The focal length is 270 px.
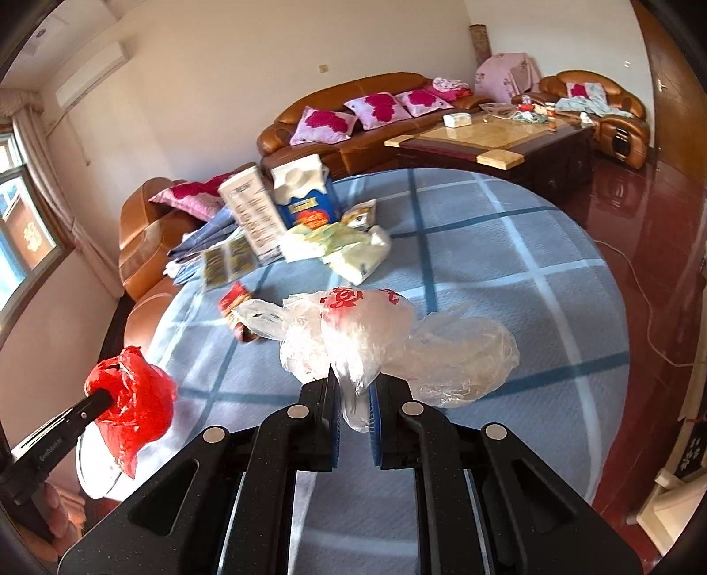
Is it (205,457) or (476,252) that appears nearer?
(205,457)

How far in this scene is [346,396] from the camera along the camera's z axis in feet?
0.340

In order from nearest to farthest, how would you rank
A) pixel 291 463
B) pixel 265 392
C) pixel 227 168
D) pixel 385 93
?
pixel 291 463 < pixel 265 392 < pixel 385 93 < pixel 227 168

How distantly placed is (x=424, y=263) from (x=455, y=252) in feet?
0.119

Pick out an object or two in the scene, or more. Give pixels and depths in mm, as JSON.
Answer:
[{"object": "coffee table", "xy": [494, 141], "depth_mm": 941}]

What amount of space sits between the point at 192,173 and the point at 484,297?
9.061ft

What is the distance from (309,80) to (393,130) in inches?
46.56

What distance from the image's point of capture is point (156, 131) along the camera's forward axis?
1744mm

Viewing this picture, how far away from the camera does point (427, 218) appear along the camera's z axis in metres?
0.329

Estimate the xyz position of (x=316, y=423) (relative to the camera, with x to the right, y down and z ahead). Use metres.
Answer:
(-0.010, 0.041, 0.077)

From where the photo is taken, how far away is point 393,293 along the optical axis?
12.8cm

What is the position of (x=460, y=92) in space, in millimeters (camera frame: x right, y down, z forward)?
(1103, -1974, 2026)

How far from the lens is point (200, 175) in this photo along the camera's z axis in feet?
7.174

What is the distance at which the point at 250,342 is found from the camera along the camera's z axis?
27.2 cm

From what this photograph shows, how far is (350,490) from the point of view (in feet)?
0.447

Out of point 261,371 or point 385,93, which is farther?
point 385,93

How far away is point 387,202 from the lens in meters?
0.387

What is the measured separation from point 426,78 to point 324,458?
3619mm
